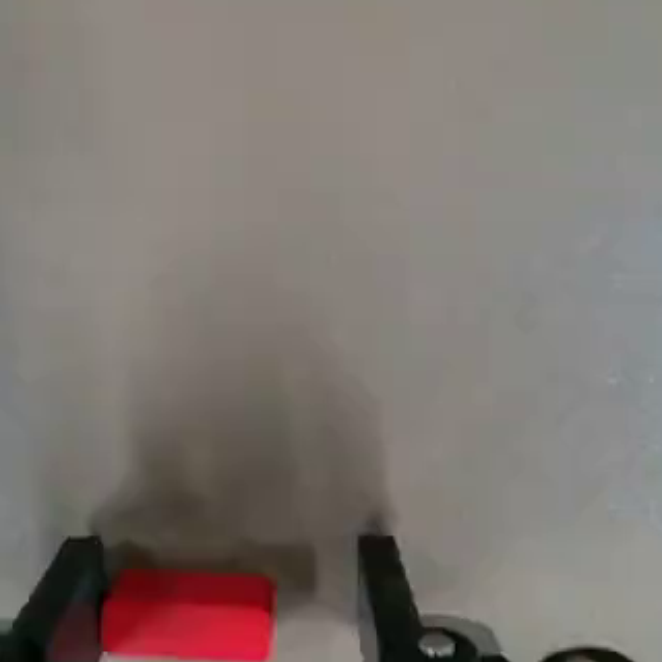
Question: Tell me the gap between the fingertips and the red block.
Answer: Roughly 1.7 cm.

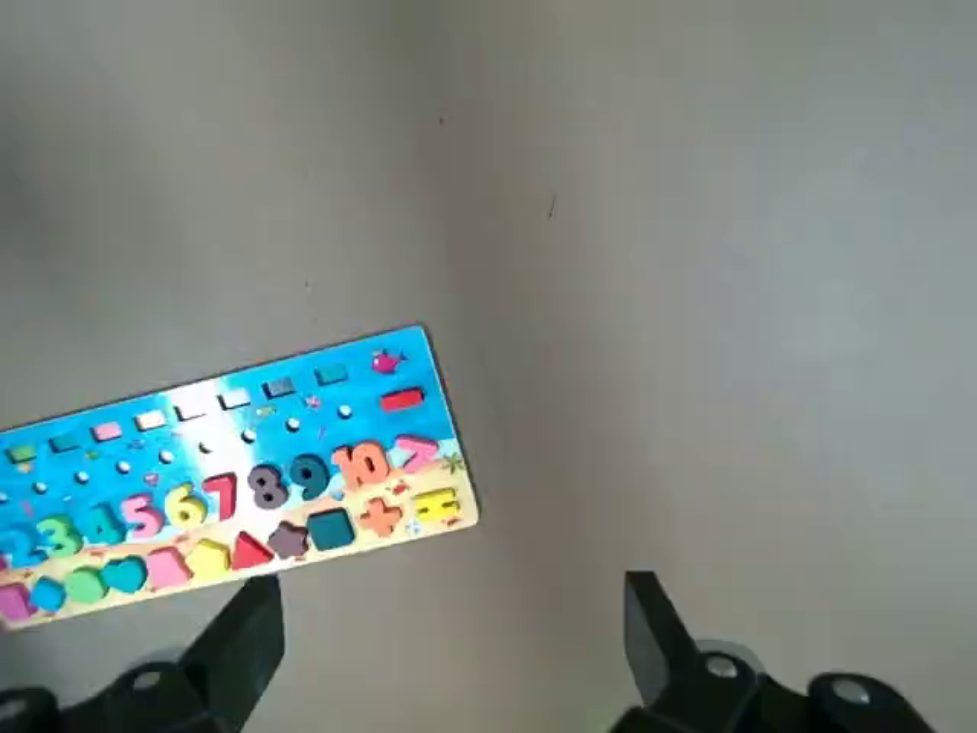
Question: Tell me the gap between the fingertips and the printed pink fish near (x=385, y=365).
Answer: Roughly 32.3 cm.

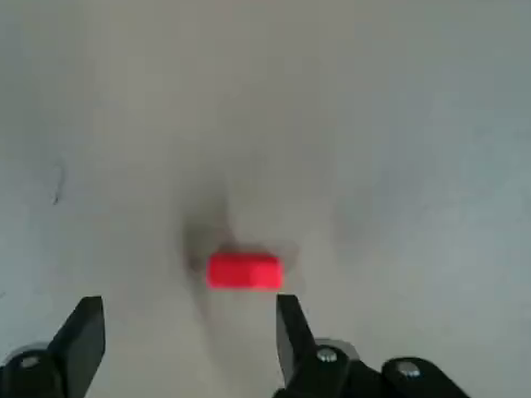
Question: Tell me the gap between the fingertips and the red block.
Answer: Roughly 2.9 cm.

